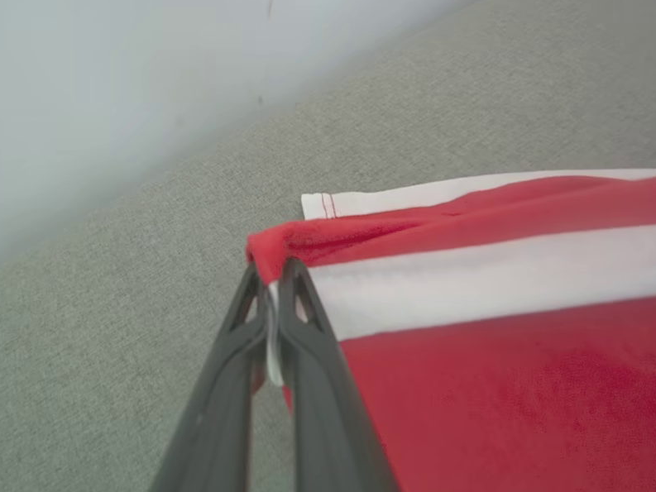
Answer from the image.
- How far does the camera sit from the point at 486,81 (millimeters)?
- ~310 mm.
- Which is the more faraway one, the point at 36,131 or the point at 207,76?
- The point at 207,76.
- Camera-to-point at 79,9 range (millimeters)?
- ~273 mm.
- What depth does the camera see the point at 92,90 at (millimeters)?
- ~315 mm.
